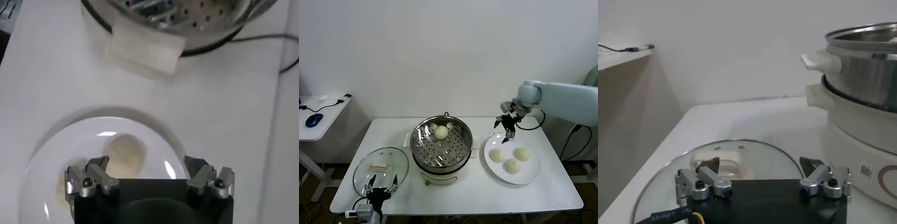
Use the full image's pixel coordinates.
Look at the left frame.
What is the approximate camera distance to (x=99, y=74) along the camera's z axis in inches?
15.50

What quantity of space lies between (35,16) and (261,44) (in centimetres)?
49.5

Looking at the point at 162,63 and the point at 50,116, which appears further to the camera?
the point at 50,116

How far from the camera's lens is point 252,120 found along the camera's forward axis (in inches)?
17.61

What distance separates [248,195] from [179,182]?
0.344 meters

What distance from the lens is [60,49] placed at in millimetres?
386

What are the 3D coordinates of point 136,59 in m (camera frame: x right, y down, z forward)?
(-0.019, -0.073, 0.277)

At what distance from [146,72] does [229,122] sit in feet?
0.682

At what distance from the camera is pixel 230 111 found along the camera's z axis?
44.0cm

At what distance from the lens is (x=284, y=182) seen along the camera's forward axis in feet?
1.438

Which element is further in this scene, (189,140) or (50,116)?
(189,140)

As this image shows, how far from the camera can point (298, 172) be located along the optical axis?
447 mm

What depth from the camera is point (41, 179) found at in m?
0.347

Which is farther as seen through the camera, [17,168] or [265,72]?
[265,72]

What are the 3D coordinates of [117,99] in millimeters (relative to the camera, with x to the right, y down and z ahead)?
(-65, -25, 395)

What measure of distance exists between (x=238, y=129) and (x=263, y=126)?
0.059 meters

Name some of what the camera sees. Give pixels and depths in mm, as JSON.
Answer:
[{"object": "plate", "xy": [63, 146], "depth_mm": 352}]

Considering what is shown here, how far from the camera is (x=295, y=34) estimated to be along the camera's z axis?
1.593 feet
